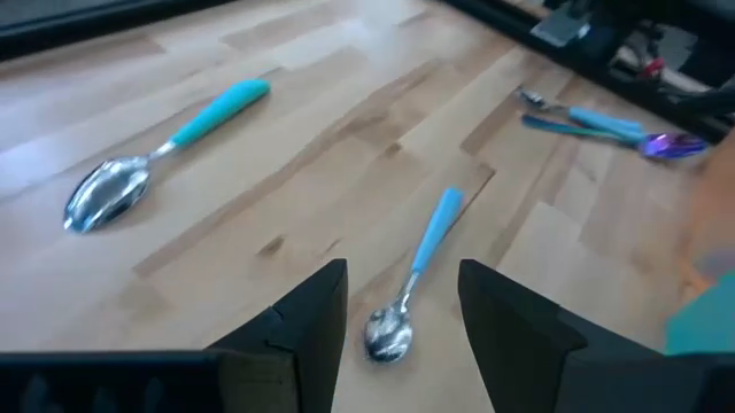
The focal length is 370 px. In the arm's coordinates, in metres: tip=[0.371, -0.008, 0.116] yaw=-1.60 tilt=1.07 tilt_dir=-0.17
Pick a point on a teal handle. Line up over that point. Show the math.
Teal handle: pixel (248, 91)
Going straight down, the gripper lands at: (333, 388)
Gap right in the image ≈ -0.093 m
Gap up in the image ≈ 0.228 m
Image right, in the arm's axes = (cos(yaw), sin(yaw)) = (cos(-1.60), sin(-1.60)) = (-0.029, -1.000)
Image up, in the arm's axes = (-sin(yaw), cos(yaw)) = (1.000, -0.029)
Move = gap right * image right + gap up * image up = -0.093 * (-0.029, -1.000) + 0.228 * (1.000, -0.029) = (0.231, 0.086) m
Goal = tip + move = (0.371, -0.008) + (0.231, 0.086) = (0.602, 0.078) m
Distance to move = sqrt(0.231^2 + 0.086^2) = 0.246 m
Lined up before the move (within 0.02 m)? 0.246 >= 0.02, so no
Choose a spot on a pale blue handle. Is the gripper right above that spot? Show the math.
Pale blue handle: pixel (450, 202)
Going straight down, the gripper lands at: (333, 388)
Gap right in the image ≈ 0.085 m
Gap up in the image ≈ 0.145 m
Image right, in the arm's axes = (cos(yaw), sin(yaw)) = (cos(-1.60), sin(-1.60)) = (-0.029, -1.000)
Image up, in the arm's axes = (-sin(yaw), cos(yaw)) = (1.000, -0.029)
Move = gap right * image right + gap up * image up = 0.085 * (-0.029, -1.000) + 0.145 * (1.000, -0.029) = (0.143, -0.089) m
Goal = tip + move = (0.371, -0.008) + (0.143, -0.089) = (0.514, -0.097) m
Distance to move = sqrt(0.143^2 + (-0.089)^2) = 0.168 m
Lined up (within 0.02 m)? 0.168 >= 0.02, so no
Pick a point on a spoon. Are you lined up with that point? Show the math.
Spoon: pixel (110, 189)
Going straight down, the gripper lands at: (333, 388)
Gap right in the image ≈ -0.152 m
Gap up in the image ≈ 0.106 m
Image right, in the arm's axes = (cos(yaw), sin(yaw)) = (cos(-1.60), sin(-1.60)) = (-0.029, -1.000)
Image up, in the arm's axes = (-sin(yaw), cos(yaw)) = (1.000, -0.029)
Move = gap right * image right + gap up * image up = -0.152 * (-0.029, -1.000) + 0.106 * (1.000, -0.029) = (0.110, 0.149) m
Goal = tip + move = (0.371, -0.008) + (0.110, 0.149) = (0.481, 0.141) m
Distance to move = sqrt(0.110^2 + 0.149^2) = 0.185 m
Lined up (within 0.02 m)? 0.185 >= 0.02, so no
